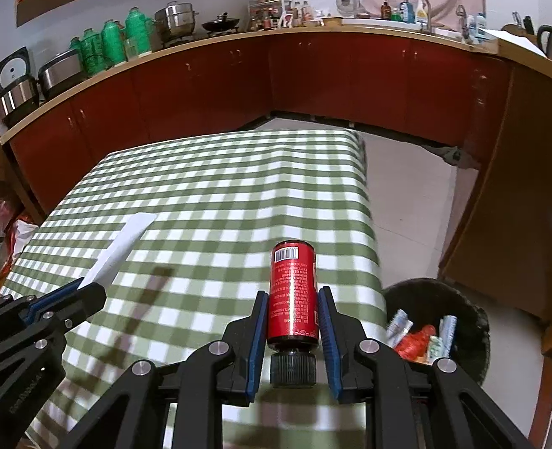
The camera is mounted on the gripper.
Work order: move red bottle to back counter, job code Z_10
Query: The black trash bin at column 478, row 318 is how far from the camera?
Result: about 29.5 cm
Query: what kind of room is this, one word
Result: Kitchen
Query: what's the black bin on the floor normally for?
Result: Holding trash
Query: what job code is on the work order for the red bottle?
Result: The job code for the red bottle is Z_10.
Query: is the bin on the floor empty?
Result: No, there's stuff in it
